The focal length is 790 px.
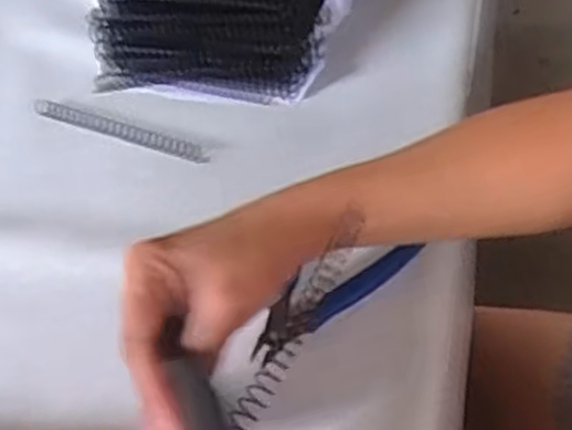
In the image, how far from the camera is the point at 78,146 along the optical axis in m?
0.577

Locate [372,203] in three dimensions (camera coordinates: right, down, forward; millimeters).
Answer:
(43, -6, 391)

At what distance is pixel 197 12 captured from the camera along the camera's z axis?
56.1cm

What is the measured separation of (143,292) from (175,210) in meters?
0.169

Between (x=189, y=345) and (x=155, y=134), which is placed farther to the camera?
(x=155, y=134)

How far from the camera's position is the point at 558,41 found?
1621 mm

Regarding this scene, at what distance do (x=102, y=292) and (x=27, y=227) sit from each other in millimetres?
90

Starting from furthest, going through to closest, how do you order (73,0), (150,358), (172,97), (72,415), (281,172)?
(73,0)
(172,97)
(281,172)
(72,415)
(150,358)

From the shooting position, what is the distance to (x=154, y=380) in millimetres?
352

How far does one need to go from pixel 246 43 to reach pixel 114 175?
129 millimetres

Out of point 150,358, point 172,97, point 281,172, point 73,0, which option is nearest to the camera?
point 150,358

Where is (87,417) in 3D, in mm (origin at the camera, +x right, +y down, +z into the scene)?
(-107, 109, 448)

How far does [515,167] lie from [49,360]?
0.286 metres

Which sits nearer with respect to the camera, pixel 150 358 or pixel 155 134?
pixel 150 358

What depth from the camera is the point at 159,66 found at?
0.586 metres

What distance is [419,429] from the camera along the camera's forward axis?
0.412 m

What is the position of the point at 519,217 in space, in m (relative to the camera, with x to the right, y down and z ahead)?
(0.122, 0.001, 0.406)

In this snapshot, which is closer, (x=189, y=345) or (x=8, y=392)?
(x=189, y=345)

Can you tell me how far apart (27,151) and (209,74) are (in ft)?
0.471

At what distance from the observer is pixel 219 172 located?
0.537 m

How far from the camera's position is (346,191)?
0.392 metres

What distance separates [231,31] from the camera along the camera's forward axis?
55.6cm

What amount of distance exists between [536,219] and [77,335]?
27.0 cm
